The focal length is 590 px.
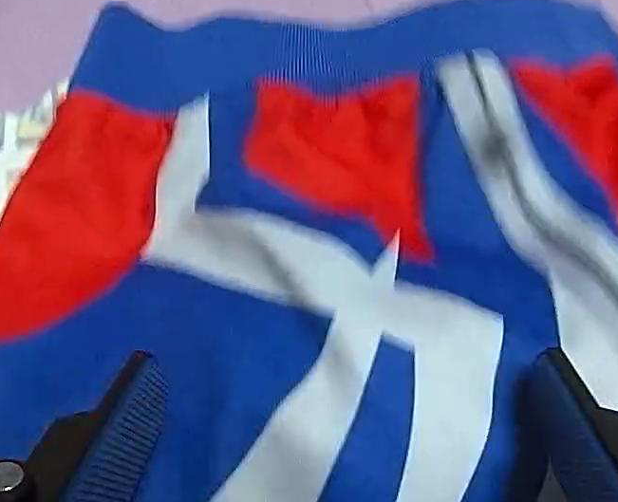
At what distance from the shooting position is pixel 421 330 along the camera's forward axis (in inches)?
4.93

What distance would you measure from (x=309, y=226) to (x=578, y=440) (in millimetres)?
83

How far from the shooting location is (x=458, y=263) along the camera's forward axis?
0.476ft

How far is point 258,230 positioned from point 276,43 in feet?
0.28

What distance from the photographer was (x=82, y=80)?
18.1cm

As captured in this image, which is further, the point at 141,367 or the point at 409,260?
the point at 409,260

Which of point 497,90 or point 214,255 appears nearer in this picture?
point 214,255

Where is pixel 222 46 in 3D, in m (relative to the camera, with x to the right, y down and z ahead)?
(-0.031, -0.071, 0.194)

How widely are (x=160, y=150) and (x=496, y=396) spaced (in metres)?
0.12

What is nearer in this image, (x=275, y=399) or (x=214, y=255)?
(x=275, y=399)

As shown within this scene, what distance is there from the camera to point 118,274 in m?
0.14

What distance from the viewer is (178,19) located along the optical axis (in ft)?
0.86

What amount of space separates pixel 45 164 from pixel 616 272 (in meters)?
0.17

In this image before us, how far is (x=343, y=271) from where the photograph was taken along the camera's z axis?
0.14m

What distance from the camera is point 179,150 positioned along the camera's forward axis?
0.17 metres

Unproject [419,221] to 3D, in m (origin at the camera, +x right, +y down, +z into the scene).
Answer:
(0.029, -0.008, 0.154)

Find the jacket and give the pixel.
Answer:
[348, 321]

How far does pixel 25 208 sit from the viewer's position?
154 mm
